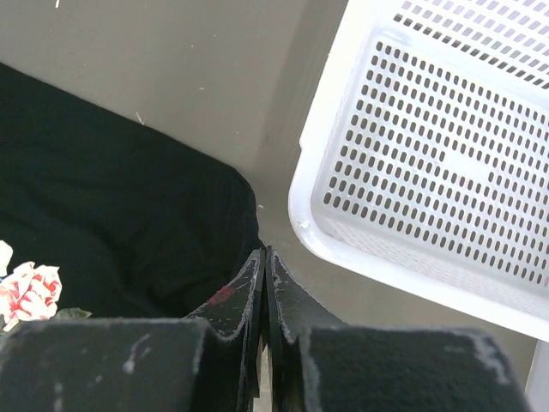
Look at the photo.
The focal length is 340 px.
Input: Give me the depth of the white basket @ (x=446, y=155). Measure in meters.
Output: 0.328 m
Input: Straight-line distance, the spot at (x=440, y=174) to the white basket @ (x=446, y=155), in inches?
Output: 0.8 in
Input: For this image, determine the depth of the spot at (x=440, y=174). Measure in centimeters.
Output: 32.6 cm
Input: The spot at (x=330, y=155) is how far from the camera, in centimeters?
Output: 31.0 cm
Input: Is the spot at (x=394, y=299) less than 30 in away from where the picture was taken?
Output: Yes
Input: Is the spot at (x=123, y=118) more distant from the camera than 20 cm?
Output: Yes
